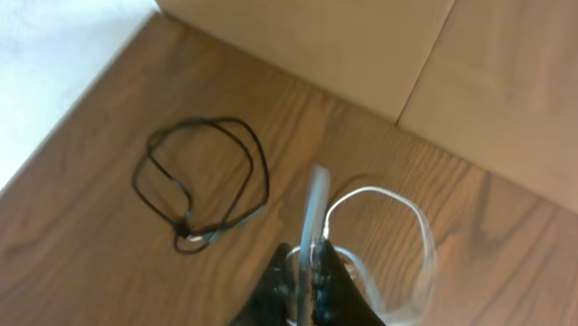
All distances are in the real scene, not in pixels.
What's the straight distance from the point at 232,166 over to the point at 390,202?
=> About 202 millimetres.
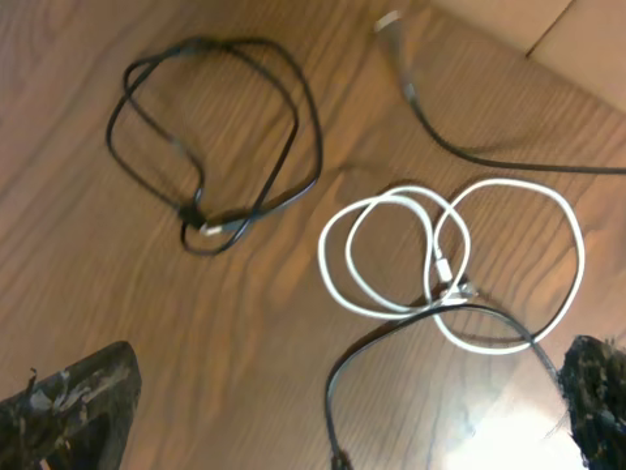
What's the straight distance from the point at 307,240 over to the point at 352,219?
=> About 41 millimetres.
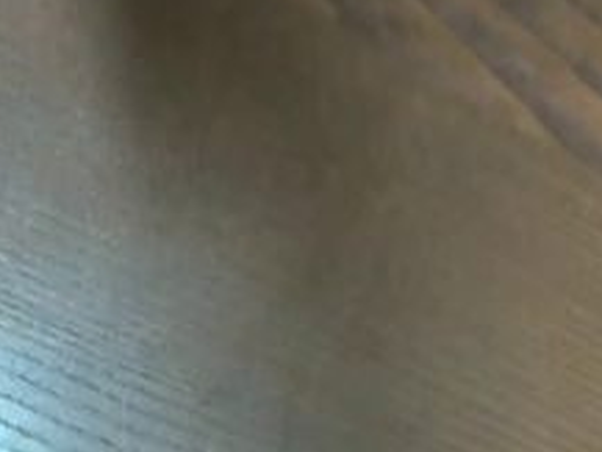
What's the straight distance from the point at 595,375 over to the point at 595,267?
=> About 35 millimetres.
